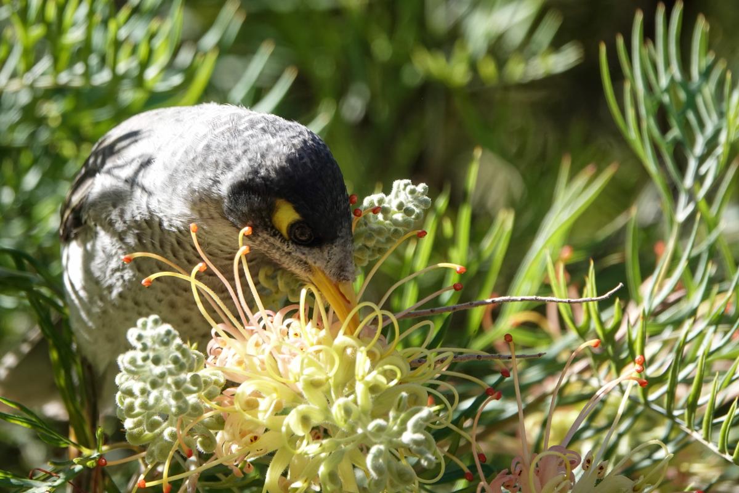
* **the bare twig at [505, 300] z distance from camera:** 33.9 cm.
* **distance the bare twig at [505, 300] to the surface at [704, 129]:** 15.1 cm.
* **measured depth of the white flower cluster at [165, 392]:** 30.3 cm.
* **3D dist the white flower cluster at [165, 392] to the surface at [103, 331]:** 16.5 cm.
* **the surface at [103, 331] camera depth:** 46.0 cm.
